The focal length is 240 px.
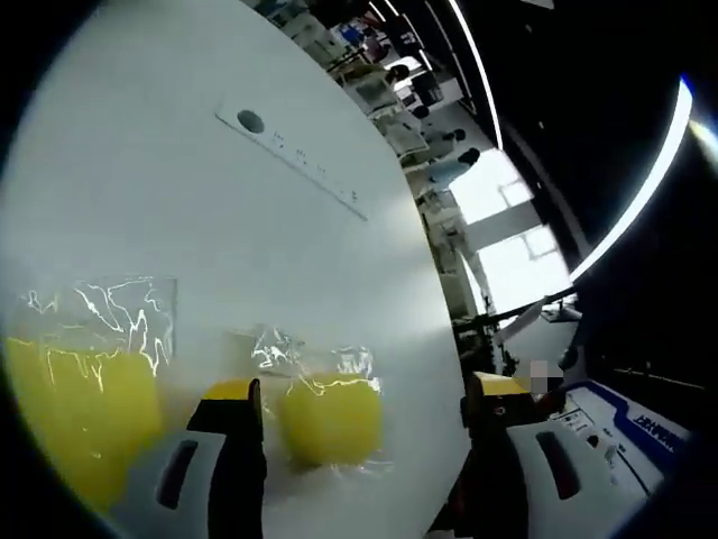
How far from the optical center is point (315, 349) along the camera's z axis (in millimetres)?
201

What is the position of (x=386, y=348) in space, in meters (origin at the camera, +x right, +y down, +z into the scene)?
(0.031, 0.106, 0.308)

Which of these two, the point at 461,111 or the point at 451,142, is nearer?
the point at 451,142

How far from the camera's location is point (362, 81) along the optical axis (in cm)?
168.1

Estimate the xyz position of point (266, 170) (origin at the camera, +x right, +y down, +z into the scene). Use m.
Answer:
(-0.103, -0.105, 0.222)

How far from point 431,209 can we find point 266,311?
190.48 inches

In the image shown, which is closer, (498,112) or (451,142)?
(451,142)

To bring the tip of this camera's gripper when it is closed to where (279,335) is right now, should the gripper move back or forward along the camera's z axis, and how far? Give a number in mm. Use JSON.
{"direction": "forward", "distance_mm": 49}

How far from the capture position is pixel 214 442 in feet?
0.162

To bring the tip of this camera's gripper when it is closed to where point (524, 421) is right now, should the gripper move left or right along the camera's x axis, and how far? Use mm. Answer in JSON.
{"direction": "right", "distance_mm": 61}

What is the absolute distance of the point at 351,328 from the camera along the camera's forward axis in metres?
0.259

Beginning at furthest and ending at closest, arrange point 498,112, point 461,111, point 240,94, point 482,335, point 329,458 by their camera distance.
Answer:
point 461,111, point 498,112, point 482,335, point 240,94, point 329,458

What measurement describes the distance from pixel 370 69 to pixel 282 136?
7.494ft

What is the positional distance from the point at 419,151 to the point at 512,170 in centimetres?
331.7

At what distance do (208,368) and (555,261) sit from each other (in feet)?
17.718

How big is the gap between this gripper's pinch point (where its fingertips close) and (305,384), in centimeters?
4.6

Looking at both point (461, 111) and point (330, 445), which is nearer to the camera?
point (330, 445)

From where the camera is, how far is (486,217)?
467.0cm

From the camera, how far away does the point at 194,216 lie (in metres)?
0.138

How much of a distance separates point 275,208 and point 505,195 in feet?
18.481

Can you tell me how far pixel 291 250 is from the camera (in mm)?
220

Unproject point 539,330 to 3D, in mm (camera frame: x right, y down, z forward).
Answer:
(3346, 1160, 3521)

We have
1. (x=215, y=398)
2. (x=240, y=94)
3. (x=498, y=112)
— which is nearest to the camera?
(x=215, y=398)

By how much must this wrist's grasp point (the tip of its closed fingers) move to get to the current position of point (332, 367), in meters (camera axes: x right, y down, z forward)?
(-0.026, 0.041, 0.085)

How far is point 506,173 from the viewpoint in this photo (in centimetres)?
451.7

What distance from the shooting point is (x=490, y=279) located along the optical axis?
437.9cm

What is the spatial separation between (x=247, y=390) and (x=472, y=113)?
23.854ft
